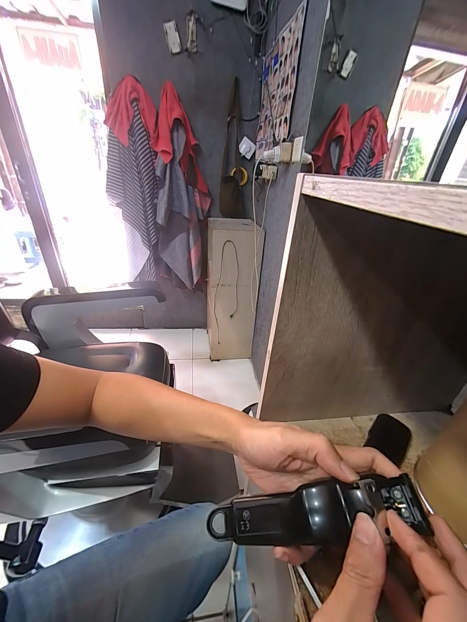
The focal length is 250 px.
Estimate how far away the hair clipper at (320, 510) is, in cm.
20.6
